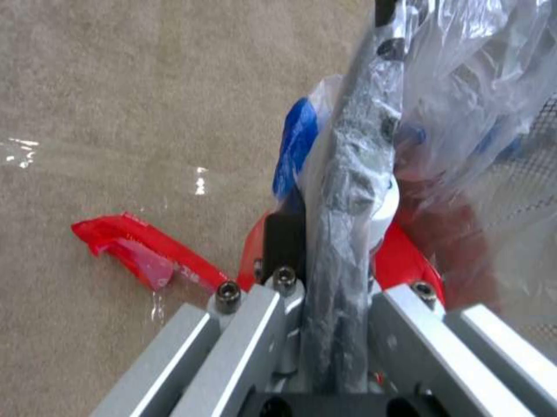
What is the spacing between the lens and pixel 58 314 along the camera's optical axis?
34.2 centimetres

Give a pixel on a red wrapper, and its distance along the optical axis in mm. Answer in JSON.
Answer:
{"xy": [139, 251], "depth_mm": 367}

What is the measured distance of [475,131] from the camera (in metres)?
0.169

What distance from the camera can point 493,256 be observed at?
20.4 centimetres

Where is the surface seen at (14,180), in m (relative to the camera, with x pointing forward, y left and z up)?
(0.367, 0.343, 0.025)

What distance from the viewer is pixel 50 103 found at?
416 mm

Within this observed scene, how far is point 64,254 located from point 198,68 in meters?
0.342

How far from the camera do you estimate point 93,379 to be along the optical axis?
33.6 centimetres

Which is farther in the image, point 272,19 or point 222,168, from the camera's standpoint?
point 272,19

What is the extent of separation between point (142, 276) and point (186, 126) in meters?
0.219

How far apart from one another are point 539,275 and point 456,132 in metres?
0.095

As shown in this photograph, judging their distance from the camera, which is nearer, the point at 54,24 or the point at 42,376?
the point at 42,376

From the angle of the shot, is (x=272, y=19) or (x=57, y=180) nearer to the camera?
(x=57, y=180)

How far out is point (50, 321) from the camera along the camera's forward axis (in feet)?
1.103

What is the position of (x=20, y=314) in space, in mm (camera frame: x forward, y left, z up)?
(326, 299, -94)

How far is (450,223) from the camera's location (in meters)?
0.220

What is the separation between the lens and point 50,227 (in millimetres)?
368

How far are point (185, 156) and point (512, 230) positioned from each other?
43.9 centimetres
